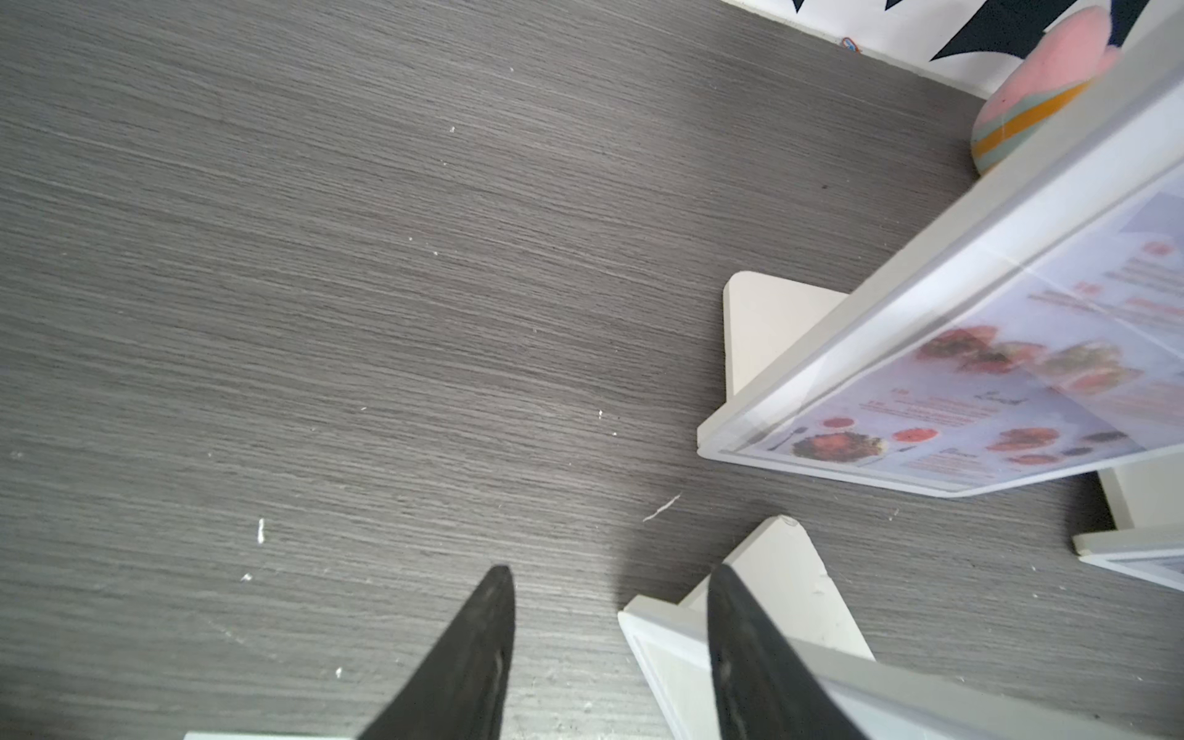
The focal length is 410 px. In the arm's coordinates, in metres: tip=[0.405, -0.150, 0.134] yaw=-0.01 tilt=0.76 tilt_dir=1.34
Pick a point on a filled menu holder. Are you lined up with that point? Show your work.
Filled menu holder: pixel (960, 398)
Going straight down, the gripper lands at: (557, 529)
Gap right in the picture ≈ 0.127 m
Gap up in the picture ≈ 0.047 m
Picture right, in the arm's axes = (cos(yaw), sin(yaw)) = (cos(-0.01), sin(-0.01)) = (1.000, -0.010)
Picture up, in the arm's axes = (-sin(yaw), cos(yaw)) = (0.010, 1.000)
Move = gap right × picture right + gap up × picture up = 0.127 × (1.000, -0.010) + 0.047 × (0.010, 1.000) = (0.127, 0.046) m
Target = tip + move = (0.405, -0.150) + (0.127, 0.046) = (0.532, -0.104) m
Length of the move = √(0.127² + 0.046²) = 0.135 m
Lined up (within 0.02 m)? 0.135 ≥ 0.02, so no
